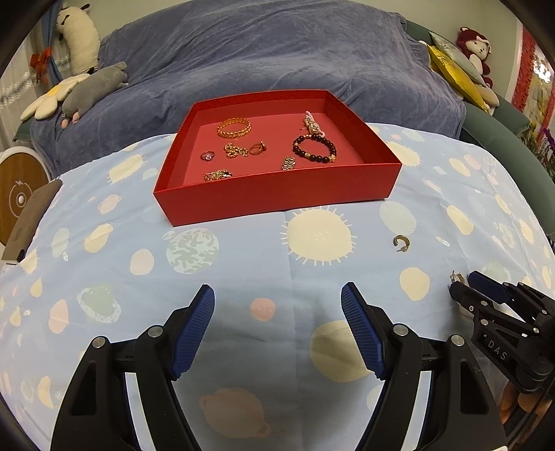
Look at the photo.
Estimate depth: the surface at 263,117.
14 inches.
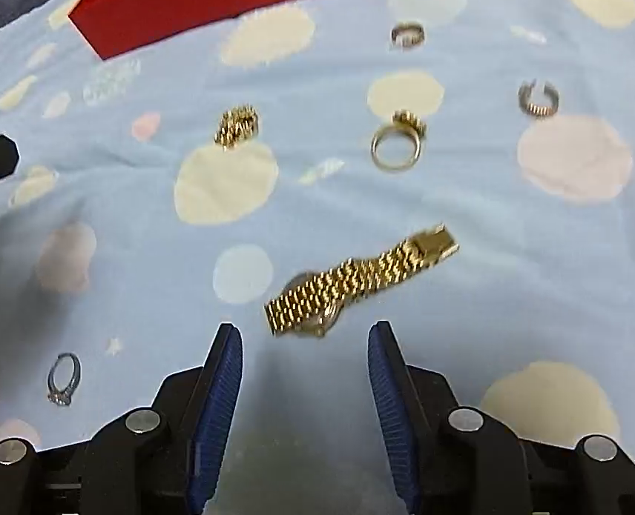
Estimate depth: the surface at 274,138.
8 inches.
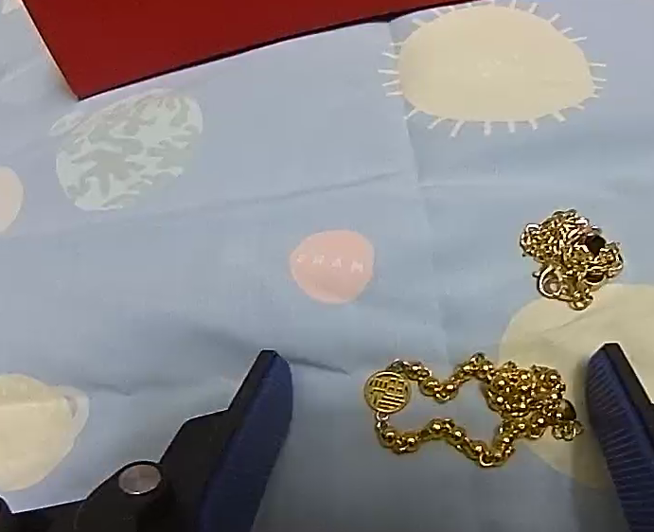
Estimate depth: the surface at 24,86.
8 inches.
